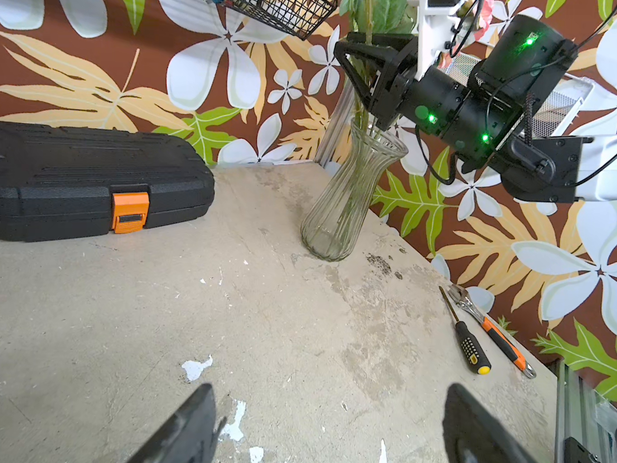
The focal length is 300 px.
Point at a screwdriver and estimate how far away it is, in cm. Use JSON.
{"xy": [476, 358], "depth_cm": 48.2}
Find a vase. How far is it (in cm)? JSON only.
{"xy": [331, 226], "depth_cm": 50.8}
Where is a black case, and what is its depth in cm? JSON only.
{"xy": [41, 175], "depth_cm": 31.5}
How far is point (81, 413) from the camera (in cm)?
24.5
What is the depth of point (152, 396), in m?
0.275
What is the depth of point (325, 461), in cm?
29.9
